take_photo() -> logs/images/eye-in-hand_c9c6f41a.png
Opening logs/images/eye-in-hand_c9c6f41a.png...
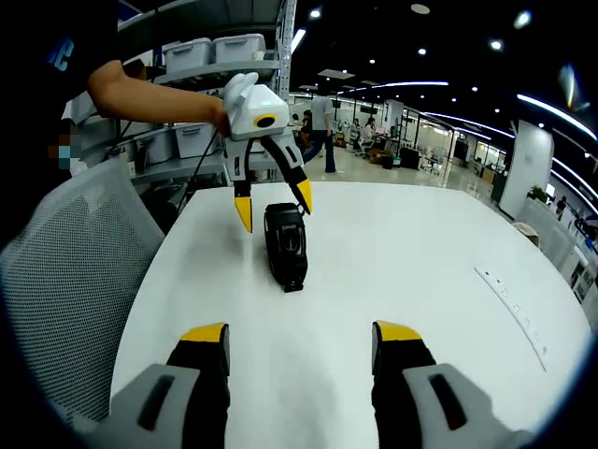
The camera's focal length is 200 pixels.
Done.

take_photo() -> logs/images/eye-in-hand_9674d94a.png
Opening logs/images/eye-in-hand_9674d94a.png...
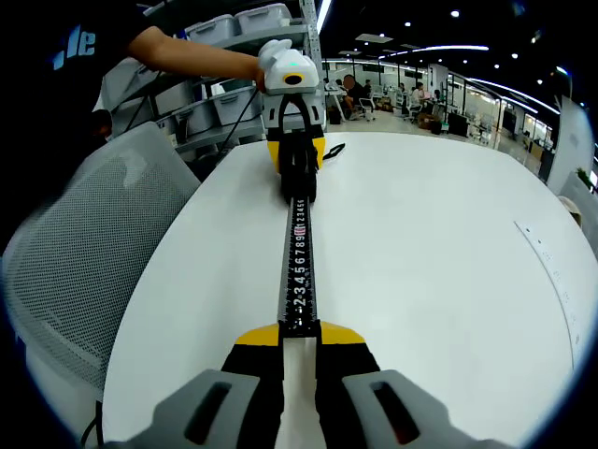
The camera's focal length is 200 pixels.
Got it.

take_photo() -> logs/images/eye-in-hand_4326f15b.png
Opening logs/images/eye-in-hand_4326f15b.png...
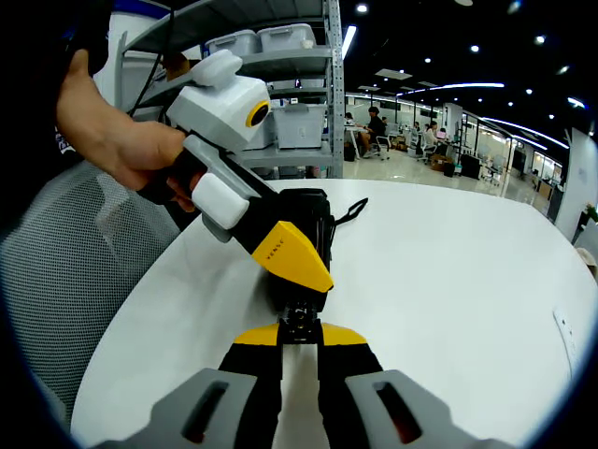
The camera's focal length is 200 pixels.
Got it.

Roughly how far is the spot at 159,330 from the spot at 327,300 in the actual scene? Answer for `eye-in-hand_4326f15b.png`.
Straight-line distance, the spot at 159,330 to the spot at 327,300: 0.17 m.
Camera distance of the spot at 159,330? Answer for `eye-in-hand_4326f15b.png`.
The spot at 159,330 is at a depth of 0.13 m.
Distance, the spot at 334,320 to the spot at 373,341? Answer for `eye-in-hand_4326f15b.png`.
The vector from the spot at 334,320 to the spot at 373,341 has a length of 0.04 m.
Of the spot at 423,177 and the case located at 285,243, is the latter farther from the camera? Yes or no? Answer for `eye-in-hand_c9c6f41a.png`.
No.
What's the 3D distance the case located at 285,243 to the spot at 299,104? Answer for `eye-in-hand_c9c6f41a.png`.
As the crow flies, the case located at 285,243 to the spot at 299,104 is 6.26 m.
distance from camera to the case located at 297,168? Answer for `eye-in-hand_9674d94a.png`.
The case located at 297,168 is at a depth of 0.23 m.
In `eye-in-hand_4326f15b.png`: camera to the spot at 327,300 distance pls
By my estimate, the spot at 327,300 is 0.17 m from the camera.
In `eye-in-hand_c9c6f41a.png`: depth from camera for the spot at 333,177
Relative to the camera, the spot at 333,177 sits at a depth of 3.26 m.
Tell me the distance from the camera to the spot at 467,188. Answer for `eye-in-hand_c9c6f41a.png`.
The scene depth at the spot at 467,188 is 3.44 m.
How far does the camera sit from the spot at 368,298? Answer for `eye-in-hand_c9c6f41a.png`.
The distance between the lens and the spot at 368,298 is 0.23 m.
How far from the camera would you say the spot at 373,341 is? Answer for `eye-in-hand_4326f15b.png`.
The camera is separated from the spot at 373,341 by 0.13 m.
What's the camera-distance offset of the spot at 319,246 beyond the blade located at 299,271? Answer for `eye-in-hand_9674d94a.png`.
The camera's distance to the spot at 319,246 is greater than its distance to the blade located at 299,271 by 0.04 m.
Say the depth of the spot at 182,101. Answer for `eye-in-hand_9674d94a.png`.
The spot at 182,101 has a depth from the camera of 1.62 m.
